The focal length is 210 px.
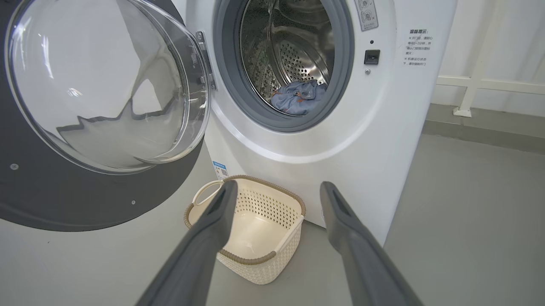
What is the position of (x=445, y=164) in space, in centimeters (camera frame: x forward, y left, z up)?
(75.5, -64.1, -4.7)

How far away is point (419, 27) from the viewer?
0.852 ft

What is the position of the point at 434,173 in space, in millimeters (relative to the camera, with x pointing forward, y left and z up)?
(723, -574, -75)

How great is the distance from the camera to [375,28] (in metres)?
0.300

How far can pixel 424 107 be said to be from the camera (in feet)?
0.988

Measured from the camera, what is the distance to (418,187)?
0.676 metres

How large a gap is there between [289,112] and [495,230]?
24.58 inches

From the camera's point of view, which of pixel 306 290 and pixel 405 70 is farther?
pixel 306 290

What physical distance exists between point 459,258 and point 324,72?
0.627 m

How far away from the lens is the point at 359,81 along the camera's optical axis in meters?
0.351

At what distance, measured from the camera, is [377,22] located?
11.61 inches

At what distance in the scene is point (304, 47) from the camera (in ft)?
2.272

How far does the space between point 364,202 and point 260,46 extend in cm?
53.3

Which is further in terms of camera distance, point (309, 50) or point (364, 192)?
point (309, 50)

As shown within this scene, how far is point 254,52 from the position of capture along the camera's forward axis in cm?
60.9

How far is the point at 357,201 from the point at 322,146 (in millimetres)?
143

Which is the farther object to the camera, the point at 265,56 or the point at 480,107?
the point at 480,107
